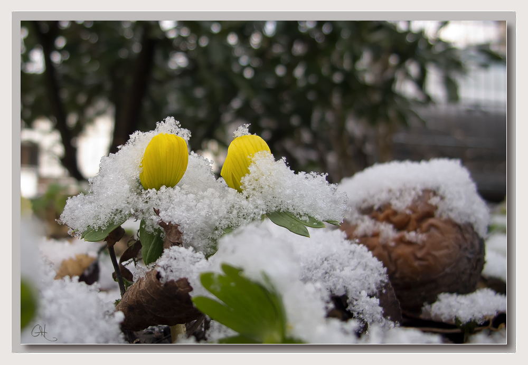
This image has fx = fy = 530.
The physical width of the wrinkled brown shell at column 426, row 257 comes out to 2in.
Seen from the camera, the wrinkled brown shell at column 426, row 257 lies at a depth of 6in.
